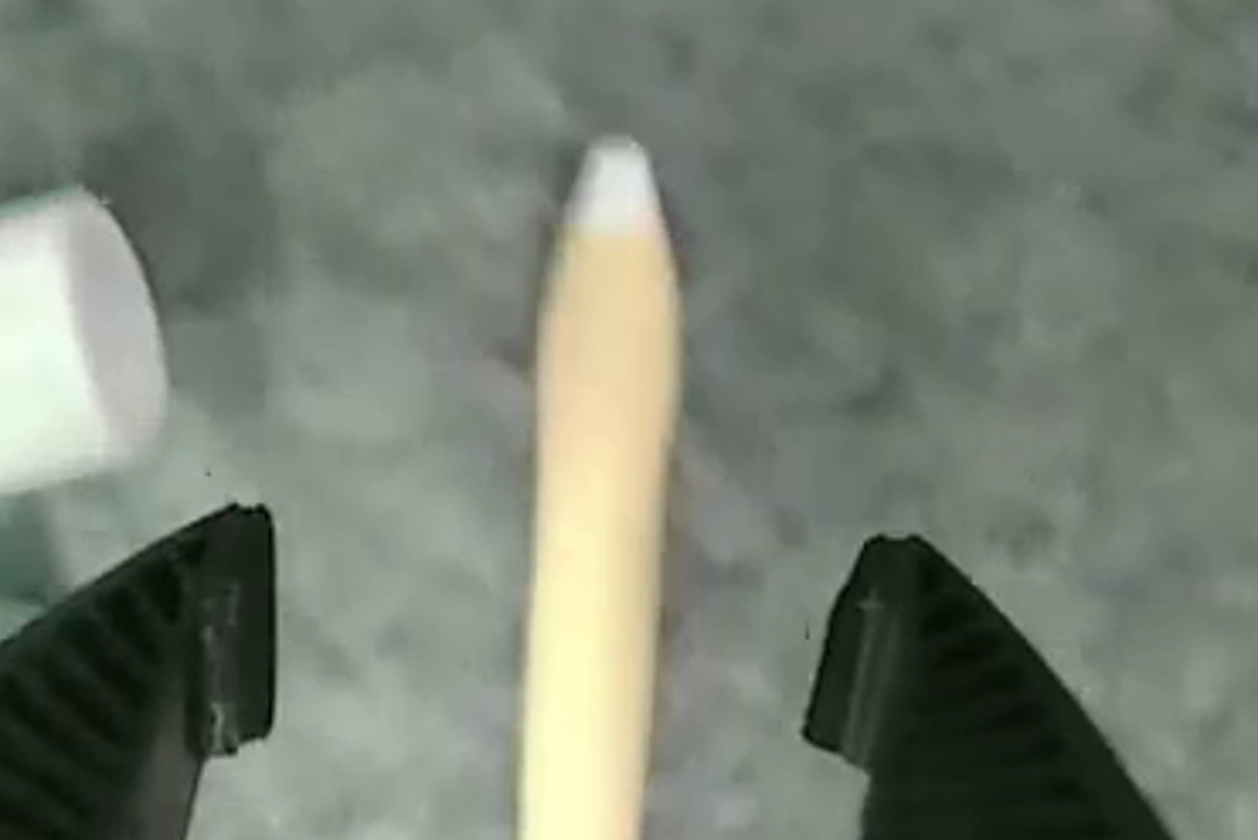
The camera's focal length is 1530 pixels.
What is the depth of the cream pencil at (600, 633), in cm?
13.8
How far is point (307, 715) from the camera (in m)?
0.145
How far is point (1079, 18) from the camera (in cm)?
11.8
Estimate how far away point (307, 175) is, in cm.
12.6
